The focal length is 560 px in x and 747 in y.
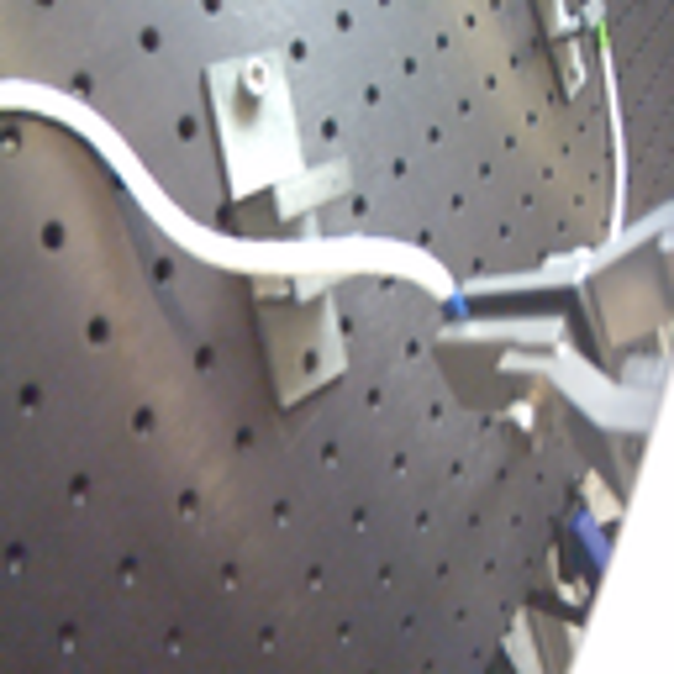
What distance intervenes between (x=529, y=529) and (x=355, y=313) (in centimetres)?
14.0

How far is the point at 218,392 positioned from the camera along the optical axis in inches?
6.58

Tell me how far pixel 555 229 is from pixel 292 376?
0.172 meters

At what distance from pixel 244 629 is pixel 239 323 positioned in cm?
7.6

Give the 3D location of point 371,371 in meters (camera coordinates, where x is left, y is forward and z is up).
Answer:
(-0.011, 0.203, -0.008)

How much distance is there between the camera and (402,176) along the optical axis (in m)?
0.213

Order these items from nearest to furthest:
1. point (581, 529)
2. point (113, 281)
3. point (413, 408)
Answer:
point (113, 281)
point (413, 408)
point (581, 529)

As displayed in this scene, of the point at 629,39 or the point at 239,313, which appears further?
the point at 629,39

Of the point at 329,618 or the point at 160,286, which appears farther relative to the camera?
the point at 329,618

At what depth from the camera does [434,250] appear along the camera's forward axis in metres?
0.222

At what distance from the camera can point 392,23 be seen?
20.8cm

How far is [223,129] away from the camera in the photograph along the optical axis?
0.163m

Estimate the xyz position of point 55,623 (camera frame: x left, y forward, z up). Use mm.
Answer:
(82, 136, -61)

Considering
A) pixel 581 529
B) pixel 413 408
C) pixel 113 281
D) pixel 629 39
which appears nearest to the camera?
pixel 113 281

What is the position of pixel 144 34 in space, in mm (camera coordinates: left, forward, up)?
(61, 154, 72)

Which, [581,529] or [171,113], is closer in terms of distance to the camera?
[171,113]

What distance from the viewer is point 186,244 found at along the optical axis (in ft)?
0.461

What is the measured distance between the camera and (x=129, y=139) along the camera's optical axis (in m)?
0.149

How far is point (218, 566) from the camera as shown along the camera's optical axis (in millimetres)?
167

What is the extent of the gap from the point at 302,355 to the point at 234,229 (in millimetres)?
38

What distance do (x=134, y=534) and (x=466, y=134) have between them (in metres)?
0.180

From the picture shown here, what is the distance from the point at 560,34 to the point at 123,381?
0.838 feet

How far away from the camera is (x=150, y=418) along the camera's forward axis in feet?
0.519
